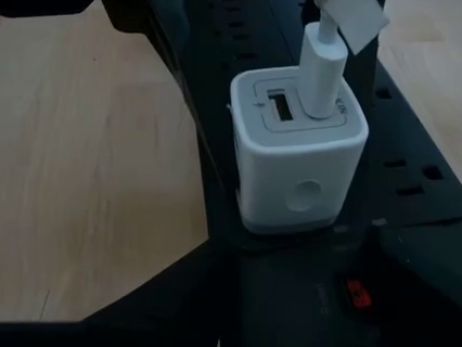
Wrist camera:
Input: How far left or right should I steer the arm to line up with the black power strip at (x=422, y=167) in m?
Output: right: 0.048 metres
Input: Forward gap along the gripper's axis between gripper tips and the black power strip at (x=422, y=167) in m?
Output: around 0.028 metres
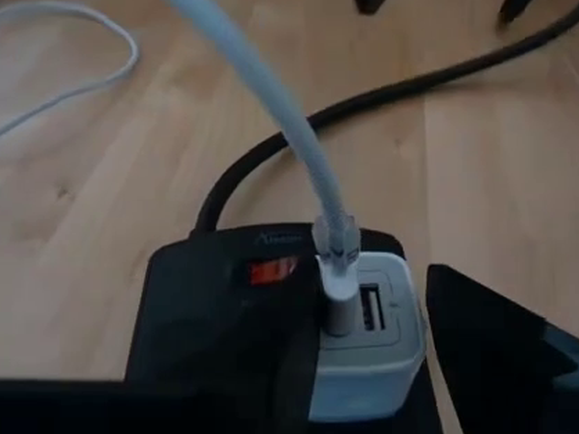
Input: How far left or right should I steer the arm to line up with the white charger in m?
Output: left: 0.002 metres
